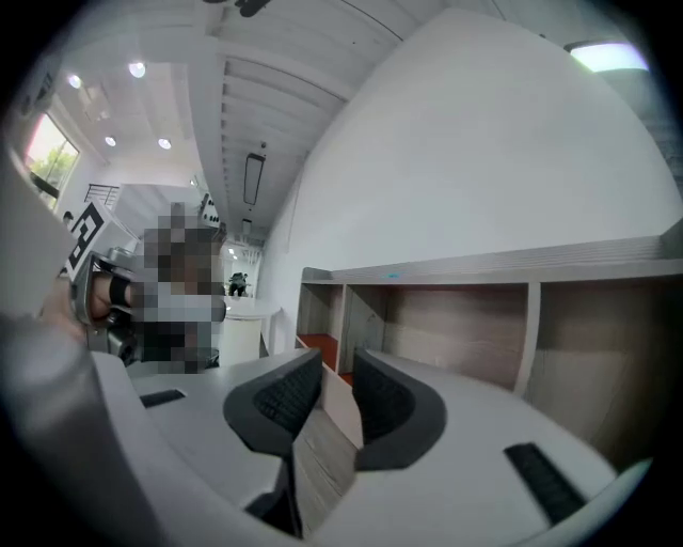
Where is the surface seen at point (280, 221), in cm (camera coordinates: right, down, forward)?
(-108.5, -86.1, 265.2)

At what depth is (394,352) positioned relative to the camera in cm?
36.7

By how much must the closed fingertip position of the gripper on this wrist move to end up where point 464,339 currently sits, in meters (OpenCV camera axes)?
(0.229, 0.071, 0.134)

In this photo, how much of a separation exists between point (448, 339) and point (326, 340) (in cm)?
41.5

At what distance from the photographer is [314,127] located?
4.696 ft

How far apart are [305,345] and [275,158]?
2.442 metres

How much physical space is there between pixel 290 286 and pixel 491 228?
129.4 cm

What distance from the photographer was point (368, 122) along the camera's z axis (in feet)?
2.149

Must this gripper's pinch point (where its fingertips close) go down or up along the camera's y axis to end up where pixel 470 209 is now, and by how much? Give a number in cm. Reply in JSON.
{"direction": "up", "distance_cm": 17.6}

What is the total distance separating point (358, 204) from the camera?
62.2 cm

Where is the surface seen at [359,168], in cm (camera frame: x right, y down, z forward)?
(7.6, -46.7, 66.2)

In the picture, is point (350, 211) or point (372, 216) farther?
point (350, 211)

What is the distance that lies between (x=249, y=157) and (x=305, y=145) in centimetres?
70.0

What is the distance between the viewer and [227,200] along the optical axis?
303.7cm

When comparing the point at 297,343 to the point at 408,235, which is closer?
the point at 408,235

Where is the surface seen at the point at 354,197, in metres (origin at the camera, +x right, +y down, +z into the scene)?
(0.053, -0.314, 0.649)

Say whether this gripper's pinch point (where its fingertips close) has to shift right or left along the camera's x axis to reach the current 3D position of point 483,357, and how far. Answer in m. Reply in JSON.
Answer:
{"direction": "right", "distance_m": 0.248}

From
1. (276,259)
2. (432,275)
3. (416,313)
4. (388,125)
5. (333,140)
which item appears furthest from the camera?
(276,259)

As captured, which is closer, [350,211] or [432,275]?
[432,275]

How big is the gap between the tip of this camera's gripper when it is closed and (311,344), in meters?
0.450

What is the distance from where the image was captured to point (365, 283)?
0.301 m

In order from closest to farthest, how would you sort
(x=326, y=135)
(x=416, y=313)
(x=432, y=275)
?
(x=432, y=275)
(x=416, y=313)
(x=326, y=135)

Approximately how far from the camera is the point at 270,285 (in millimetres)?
2271

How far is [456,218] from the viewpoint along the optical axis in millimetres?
289

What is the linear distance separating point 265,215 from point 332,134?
3.160 m

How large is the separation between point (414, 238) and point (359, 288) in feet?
0.607

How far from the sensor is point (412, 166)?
1.315 ft
